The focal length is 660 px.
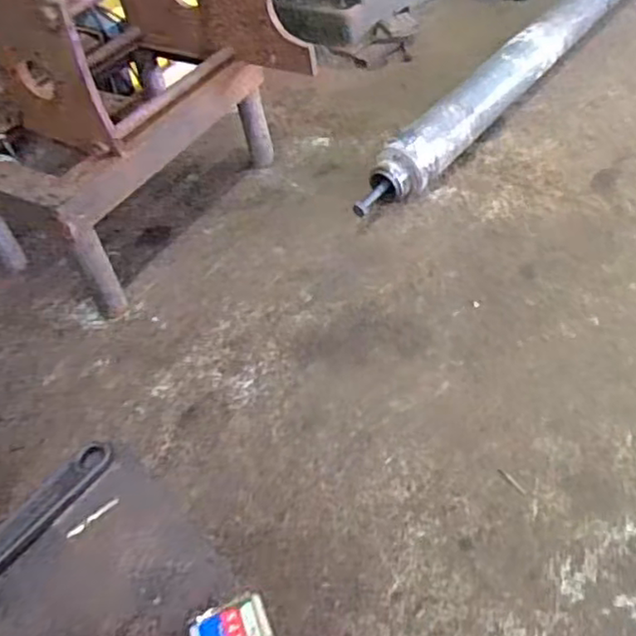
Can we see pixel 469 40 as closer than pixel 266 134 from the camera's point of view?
No

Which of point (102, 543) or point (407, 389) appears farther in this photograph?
point (407, 389)

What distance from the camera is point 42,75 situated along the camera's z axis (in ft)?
4.09

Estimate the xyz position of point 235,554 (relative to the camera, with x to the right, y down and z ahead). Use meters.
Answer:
(-0.110, 0.327, 0.991)

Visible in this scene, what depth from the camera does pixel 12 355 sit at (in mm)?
1317

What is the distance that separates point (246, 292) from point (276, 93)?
76.9 centimetres

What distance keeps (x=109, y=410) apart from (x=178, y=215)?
0.55 m

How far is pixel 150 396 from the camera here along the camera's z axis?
1226mm

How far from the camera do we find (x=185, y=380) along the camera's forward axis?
1.25 m

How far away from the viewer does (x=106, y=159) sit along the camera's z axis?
126.3 centimetres

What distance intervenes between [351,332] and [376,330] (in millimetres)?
47

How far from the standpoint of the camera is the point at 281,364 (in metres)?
1.23

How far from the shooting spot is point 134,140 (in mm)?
1303

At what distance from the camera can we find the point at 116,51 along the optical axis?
164.6 centimetres

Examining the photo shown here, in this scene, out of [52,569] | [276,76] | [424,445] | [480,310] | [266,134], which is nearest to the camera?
[52,569]

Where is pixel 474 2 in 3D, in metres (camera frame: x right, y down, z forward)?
(0.523, -1.060, 2.066)

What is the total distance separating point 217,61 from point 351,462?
0.91m

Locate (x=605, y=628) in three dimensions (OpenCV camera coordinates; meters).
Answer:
(0.371, 0.395, 0.852)

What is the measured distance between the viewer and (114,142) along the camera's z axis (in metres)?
1.25

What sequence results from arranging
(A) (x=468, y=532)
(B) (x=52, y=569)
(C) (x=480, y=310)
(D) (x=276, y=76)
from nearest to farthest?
(B) (x=52, y=569), (A) (x=468, y=532), (C) (x=480, y=310), (D) (x=276, y=76)

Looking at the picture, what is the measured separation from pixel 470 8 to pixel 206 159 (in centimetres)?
106.9

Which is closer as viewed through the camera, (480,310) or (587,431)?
(587,431)

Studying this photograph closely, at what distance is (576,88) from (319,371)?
1.15 m
